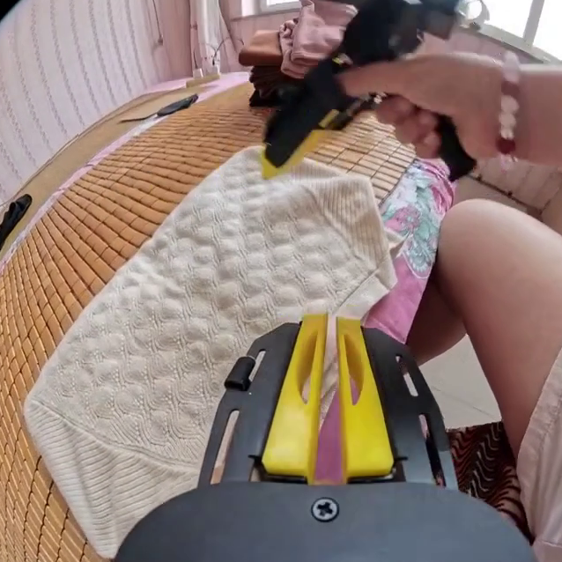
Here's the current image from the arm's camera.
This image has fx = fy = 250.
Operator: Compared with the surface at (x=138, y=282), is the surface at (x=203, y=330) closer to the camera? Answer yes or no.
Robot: Yes
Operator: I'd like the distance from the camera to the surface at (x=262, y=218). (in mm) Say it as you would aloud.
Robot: Three hundred forty-eight millimetres
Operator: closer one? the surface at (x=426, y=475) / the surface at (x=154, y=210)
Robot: The surface at (x=426, y=475)
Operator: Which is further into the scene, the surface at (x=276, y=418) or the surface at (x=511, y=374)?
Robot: The surface at (x=511, y=374)
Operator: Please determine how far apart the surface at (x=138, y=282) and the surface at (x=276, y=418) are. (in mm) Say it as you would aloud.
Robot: Three hundred twenty-seven millimetres
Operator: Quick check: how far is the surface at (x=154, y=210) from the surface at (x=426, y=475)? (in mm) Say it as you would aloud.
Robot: Five hundred twenty-eight millimetres
